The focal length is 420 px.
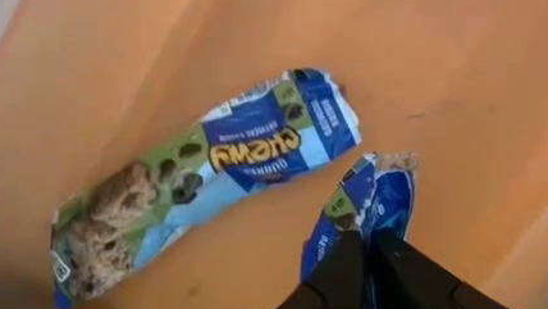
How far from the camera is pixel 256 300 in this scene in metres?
0.182

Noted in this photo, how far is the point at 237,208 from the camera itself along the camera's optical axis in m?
0.178

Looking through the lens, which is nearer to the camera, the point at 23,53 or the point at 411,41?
the point at 411,41

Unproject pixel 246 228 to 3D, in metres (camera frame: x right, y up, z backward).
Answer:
(-0.011, -0.032, -0.178)

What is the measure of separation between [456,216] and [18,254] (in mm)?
189

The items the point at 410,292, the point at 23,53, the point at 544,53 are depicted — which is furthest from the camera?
the point at 23,53

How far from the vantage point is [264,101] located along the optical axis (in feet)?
0.507

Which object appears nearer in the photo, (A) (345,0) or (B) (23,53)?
(A) (345,0)

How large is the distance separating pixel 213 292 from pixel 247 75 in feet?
0.311

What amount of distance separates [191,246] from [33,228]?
2.68 inches

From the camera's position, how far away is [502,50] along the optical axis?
0.153m

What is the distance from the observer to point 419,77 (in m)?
0.160

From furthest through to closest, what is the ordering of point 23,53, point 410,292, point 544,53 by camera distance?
1. point 23,53
2. point 544,53
3. point 410,292

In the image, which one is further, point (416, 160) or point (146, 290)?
point (146, 290)

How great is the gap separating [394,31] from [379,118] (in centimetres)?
3.4

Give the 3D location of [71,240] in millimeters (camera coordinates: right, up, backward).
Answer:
(-74, -32, -162)

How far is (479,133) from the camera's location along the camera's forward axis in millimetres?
160

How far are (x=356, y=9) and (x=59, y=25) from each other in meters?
0.117

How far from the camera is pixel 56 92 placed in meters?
0.180

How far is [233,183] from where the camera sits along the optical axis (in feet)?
0.507

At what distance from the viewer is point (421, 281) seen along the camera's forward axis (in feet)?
0.235

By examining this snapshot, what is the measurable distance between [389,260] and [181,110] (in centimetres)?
11.6

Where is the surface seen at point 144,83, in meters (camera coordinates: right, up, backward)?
(-0.051, 0.028, -0.174)
